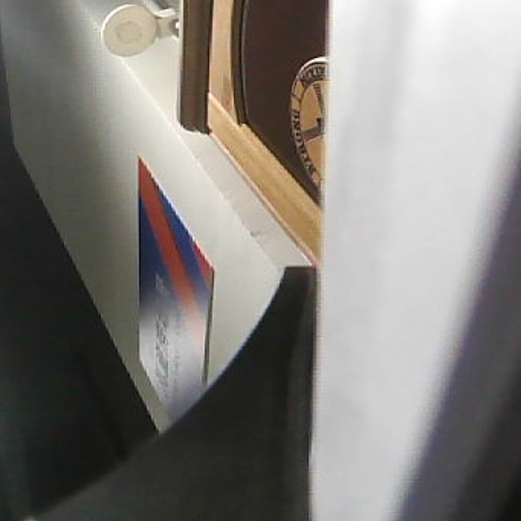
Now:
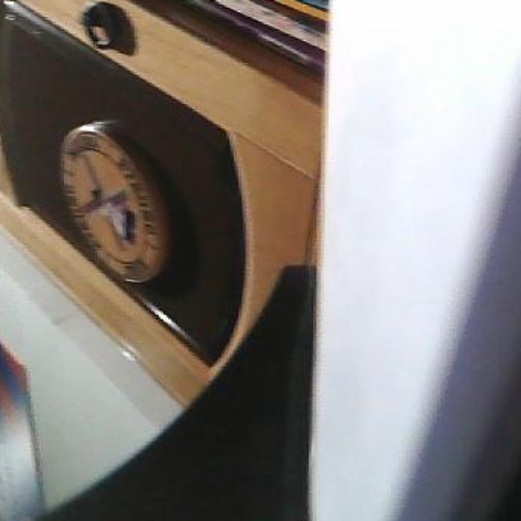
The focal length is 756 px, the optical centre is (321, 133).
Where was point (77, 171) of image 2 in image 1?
[305, 98]
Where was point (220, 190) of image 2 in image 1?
hidden
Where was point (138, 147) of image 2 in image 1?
hidden
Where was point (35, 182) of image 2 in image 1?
[259, 103]
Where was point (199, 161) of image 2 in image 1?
hidden
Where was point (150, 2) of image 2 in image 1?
out of view
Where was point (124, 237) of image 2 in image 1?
hidden
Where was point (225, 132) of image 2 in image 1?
hidden
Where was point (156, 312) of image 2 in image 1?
hidden
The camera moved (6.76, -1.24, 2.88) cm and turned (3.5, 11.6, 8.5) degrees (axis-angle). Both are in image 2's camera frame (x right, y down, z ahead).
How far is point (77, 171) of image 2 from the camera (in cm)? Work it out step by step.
Match in image 1: (305, 98)
Lens distortion: small
With the camera's turn undone = (305, 98) rotated by (-3.5, -11.6, -8.5) degrees = (148, 158)
Shift in x = 148 − 77 = 71 px
Pixels from centre = 148 − 321 = -173 px
Depth = (focal length × move right − pixels from centre × move ahead) / shift = (756 × 6.76 − (-173) × 2.88) / 71 = (5110.56 − (-498.24)) / 71 = 5608.8 / 71 = 79.0 cm
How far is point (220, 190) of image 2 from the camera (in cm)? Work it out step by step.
Match in image 1: hidden, so can't triangulate
Estimated depth ≈ 64.4 cm
